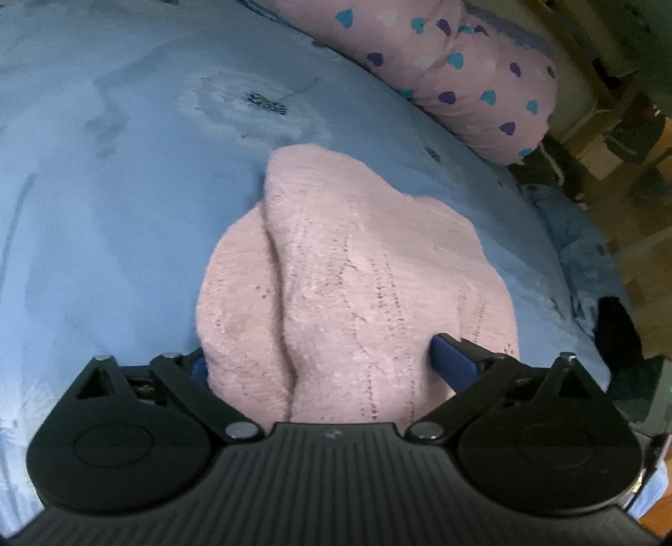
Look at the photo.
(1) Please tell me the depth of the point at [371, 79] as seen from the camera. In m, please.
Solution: 0.602
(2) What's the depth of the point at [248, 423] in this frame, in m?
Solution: 0.063
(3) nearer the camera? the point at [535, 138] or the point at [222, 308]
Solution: point at [222, 308]
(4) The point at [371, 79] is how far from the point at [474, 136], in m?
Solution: 0.307
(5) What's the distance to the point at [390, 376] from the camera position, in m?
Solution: 0.120
